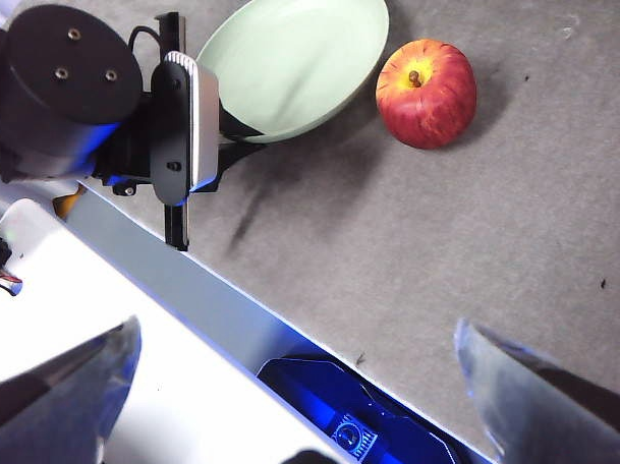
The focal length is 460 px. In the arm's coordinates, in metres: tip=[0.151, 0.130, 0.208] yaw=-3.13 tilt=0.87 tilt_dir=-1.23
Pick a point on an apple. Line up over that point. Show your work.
Apple: pixel (427, 92)
Spot straight below the gripper: (409, 402)
Gap right in the image: about 0.041 m
Gap up in the image: about 0.192 m
Image right, in the arm's axes = (cos(yaw), sin(yaw)) = (cos(-3.13), sin(-3.13)) = (-1.000, -0.012)
Image up, in the arm's axes = (-sin(yaw), cos(yaw)) = (0.012, -1.000)
Move = gap right * image right + gap up * image up = 0.041 * (-1.000, -0.012) + 0.192 * (0.012, -1.000) = (-0.039, -0.192) m
New position = tip + move = (0.151, 0.130) + (-0.039, -0.192) = (0.112, -0.062) m
Length of the move = sqrt((-0.039)^2 + (-0.192)^2) = 0.196 m
Already lined up (within 0.02 m)? 0.196 >= 0.02, so no
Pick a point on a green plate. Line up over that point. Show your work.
Green plate: pixel (288, 60)
Spot straight below the gripper: (409, 402)
Gap right in the image: about -0.087 m
Gap up in the image: about 0.327 m
Image right, in the arm's axes = (cos(yaw), sin(yaw)) = (cos(-3.13), sin(-3.13)) = (-1.000, -0.012)
Image up, in the arm's axes = (-sin(yaw), cos(yaw)) = (0.012, -1.000)
Move = gap right * image right + gap up * image up = -0.087 * (-1.000, -0.012) + 0.327 * (0.012, -1.000) = (0.091, -0.326) m
New position = tip + move = (0.151, 0.130) + (0.091, -0.326) = (0.242, -0.196) m
Length of the move = sqrt(0.091^2 + (-0.326)^2) = 0.338 m
Already lined up (within 0.02 m)? 0.338 >= 0.02, so no
